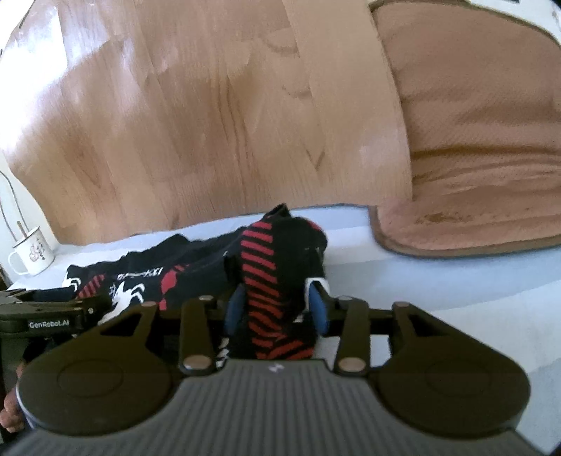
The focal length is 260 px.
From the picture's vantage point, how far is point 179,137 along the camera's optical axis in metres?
0.30

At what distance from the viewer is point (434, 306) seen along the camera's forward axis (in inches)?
6.27

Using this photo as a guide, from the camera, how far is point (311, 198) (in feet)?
1.01

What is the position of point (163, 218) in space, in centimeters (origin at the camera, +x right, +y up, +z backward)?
(-18.4, 2.7, -36.5)

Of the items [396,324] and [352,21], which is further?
[352,21]

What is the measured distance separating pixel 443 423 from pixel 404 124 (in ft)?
0.93

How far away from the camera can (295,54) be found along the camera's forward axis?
233 millimetres

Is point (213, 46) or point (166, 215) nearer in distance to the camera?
point (213, 46)

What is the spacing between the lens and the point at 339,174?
28.6cm

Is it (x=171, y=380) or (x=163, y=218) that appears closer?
(x=171, y=380)

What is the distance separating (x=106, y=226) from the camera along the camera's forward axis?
392mm

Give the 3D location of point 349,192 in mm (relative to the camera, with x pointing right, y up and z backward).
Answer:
(75, 51, -293)

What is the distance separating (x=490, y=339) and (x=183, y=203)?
374 millimetres

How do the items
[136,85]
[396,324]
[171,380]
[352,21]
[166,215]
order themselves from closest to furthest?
[171,380] → [396,324] → [352,21] → [136,85] → [166,215]

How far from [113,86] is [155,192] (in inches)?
6.95

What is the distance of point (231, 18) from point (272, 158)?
183 mm

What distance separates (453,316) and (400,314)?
0.331ft

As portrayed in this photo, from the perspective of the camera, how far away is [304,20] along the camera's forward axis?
21.1 cm

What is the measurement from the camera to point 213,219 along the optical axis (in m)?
0.35

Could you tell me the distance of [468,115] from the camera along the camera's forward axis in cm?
22.0

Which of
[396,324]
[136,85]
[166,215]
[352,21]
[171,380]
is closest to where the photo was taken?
[171,380]

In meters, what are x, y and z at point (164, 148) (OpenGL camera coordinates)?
(-0.160, 0.118, -0.309)

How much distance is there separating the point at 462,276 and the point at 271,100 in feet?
0.84
